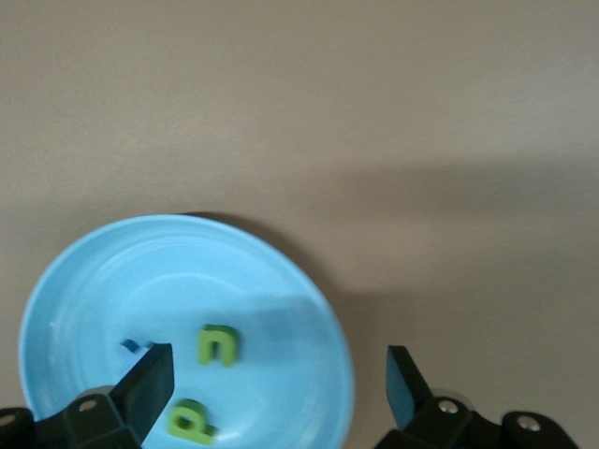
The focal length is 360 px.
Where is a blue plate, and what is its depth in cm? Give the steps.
Location: (84, 281)
Edges: (21, 332), (341, 332)
Size in the image = 341 - 21 = 320 px
True size: about 19.0 cm
Distance from the camera = focal length * true size / size in the image = 360 * 19.0 / 320 = 21.4 cm
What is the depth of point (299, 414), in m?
0.226
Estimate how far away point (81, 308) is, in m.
0.228
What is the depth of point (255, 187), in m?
0.215
